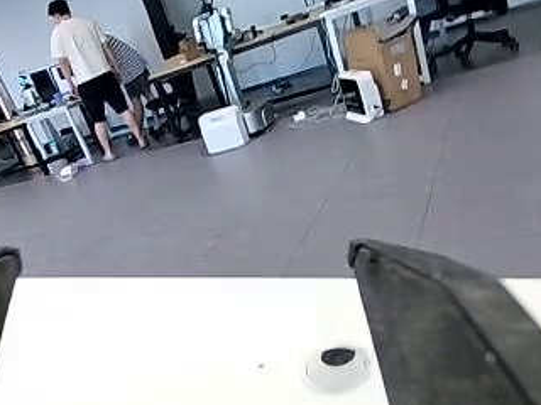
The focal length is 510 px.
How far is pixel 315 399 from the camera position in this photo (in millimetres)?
407

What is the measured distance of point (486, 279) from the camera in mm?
78

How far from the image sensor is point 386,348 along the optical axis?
0.091 meters

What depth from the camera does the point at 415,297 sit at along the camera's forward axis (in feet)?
0.261

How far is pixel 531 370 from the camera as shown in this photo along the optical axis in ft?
0.204
